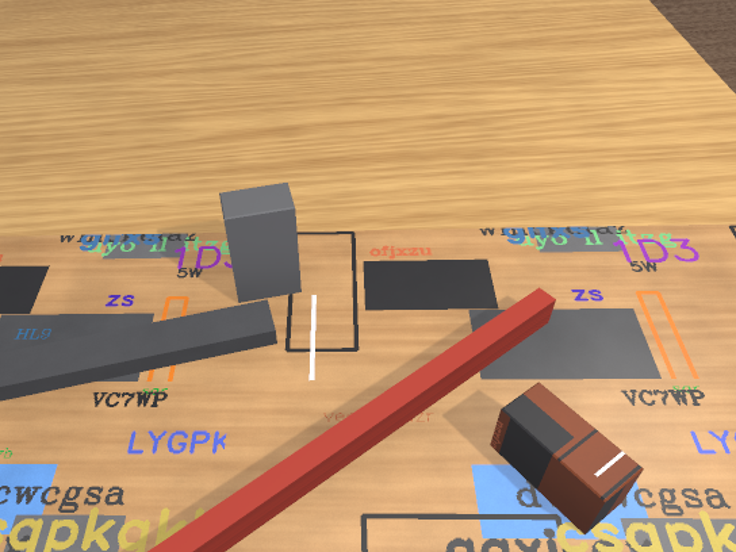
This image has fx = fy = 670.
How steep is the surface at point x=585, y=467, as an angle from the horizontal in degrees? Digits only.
0
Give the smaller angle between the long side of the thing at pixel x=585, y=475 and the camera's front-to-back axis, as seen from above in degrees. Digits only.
40
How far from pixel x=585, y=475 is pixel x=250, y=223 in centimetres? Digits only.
21.5
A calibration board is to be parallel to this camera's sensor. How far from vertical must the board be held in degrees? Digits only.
45
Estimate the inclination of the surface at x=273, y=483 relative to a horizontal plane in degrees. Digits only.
1
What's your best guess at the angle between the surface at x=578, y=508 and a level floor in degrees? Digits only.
90
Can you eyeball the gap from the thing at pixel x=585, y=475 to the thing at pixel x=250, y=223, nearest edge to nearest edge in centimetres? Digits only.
15.2
